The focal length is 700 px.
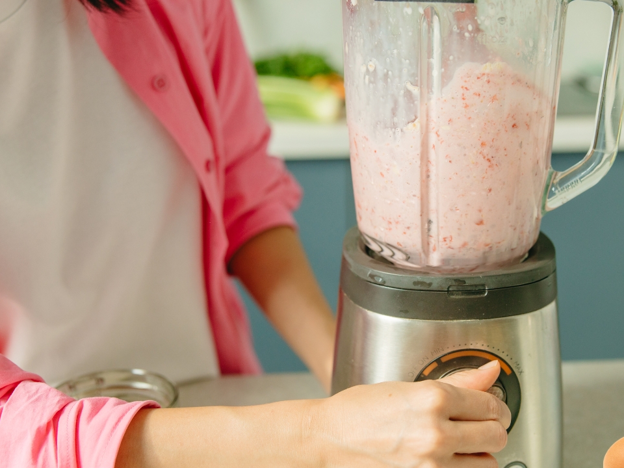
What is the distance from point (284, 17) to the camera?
205cm

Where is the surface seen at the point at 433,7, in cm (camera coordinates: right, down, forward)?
(8, -16, 47)

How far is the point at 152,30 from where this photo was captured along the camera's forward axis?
0.72 metres

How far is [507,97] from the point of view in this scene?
19.3 inches

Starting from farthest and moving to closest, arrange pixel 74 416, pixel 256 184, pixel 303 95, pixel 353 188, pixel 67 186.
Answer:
1. pixel 303 95
2. pixel 256 184
3. pixel 67 186
4. pixel 353 188
5. pixel 74 416

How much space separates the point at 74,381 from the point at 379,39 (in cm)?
43

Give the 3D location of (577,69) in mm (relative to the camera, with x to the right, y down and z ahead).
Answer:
(787, -488, 2044)

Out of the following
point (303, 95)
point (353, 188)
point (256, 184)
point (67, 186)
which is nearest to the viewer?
point (353, 188)

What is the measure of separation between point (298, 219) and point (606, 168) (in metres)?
1.14

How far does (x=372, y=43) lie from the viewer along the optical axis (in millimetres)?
519

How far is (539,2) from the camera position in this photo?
1.60ft

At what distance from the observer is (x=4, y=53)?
2.19 ft

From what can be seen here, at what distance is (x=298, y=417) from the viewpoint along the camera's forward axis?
500mm

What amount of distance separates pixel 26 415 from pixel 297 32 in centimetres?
174

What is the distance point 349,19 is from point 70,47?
326mm

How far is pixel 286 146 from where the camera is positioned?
1547 mm

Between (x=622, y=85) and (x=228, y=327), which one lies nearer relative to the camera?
(x=622, y=85)

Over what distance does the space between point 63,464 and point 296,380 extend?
0.33 meters

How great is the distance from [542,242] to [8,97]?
20.2 inches

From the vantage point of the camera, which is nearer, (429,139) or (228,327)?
(429,139)

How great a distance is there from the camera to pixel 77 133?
0.73 metres

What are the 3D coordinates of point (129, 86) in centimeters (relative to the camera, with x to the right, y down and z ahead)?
(-19, -16, 74)

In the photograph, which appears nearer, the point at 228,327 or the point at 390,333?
the point at 390,333
